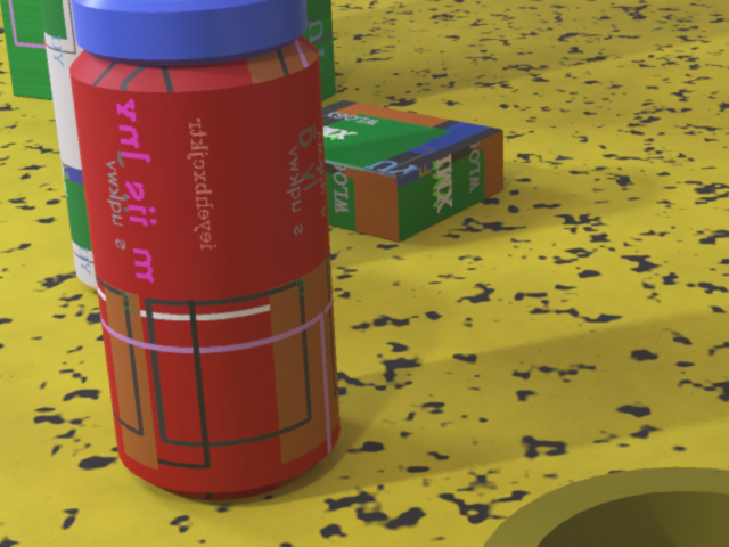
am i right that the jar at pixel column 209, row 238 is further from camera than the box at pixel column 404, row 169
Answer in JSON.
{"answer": false}
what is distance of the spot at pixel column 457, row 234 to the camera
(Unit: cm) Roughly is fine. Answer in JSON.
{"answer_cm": 55}
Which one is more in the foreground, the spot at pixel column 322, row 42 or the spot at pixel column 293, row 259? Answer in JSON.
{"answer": "spot at pixel column 293, row 259"}
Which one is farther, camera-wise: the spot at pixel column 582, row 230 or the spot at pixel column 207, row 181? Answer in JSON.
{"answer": "spot at pixel column 582, row 230"}
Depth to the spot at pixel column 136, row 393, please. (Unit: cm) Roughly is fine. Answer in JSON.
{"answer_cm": 36}
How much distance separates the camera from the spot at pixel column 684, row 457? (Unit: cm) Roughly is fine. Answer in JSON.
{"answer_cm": 38}
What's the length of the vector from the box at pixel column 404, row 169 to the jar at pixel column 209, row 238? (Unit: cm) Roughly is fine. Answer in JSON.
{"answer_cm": 21}
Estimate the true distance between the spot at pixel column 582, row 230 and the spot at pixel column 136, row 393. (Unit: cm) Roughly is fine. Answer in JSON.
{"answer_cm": 24}
